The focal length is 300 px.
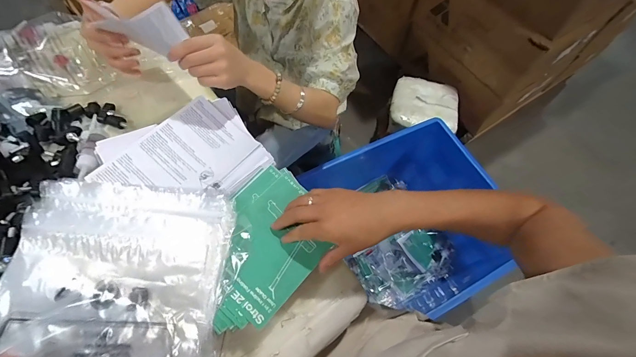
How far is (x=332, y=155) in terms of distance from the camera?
3.984 ft

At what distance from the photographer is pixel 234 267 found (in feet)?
1.227

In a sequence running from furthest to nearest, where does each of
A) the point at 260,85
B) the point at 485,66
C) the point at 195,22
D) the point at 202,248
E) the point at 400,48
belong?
the point at 400,48
the point at 195,22
the point at 485,66
the point at 260,85
the point at 202,248

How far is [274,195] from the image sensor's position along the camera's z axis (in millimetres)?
430

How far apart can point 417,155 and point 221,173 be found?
793 millimetres

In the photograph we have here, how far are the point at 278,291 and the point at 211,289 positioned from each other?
8.0 cm

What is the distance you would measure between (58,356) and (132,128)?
1.121 ft

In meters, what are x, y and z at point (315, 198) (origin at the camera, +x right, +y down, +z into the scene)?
(-0.004, 0.025, 0.374)

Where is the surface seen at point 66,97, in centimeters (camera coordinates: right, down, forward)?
(-45.5, -14.8, 54.2)

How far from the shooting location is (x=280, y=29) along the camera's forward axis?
71.5cm

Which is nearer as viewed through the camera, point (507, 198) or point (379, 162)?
point (507, 198)

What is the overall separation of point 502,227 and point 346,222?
0.628 ft

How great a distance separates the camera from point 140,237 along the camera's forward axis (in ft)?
1.192

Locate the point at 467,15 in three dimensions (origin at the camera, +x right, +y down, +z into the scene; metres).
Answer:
(0.515, -0.563, 1.032)

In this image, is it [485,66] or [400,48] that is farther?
[400,48]

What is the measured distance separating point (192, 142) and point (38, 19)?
1.501ft

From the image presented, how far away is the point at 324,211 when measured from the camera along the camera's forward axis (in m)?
0.350

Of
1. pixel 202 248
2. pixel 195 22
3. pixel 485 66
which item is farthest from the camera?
pixel 195 22

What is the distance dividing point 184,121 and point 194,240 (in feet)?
0.716

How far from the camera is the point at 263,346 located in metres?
0.386

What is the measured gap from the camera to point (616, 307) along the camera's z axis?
203 millimetres

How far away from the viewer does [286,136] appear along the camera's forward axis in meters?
0.897
